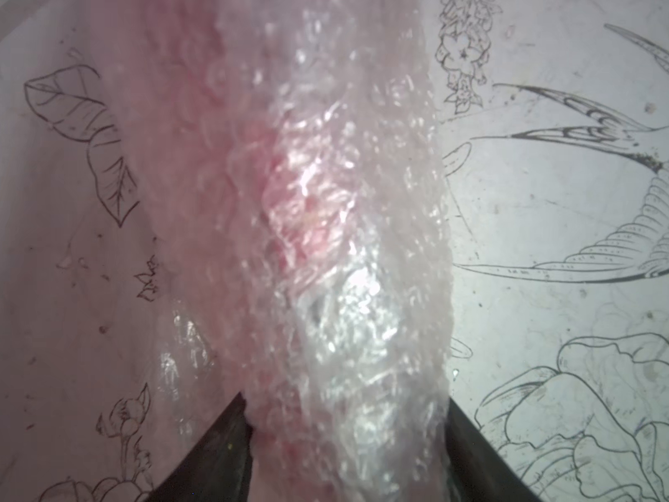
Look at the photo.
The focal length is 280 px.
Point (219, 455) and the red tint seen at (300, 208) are 56mm apart.
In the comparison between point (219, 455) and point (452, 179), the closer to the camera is point (219, 455).
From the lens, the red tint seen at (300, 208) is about 59mm away.
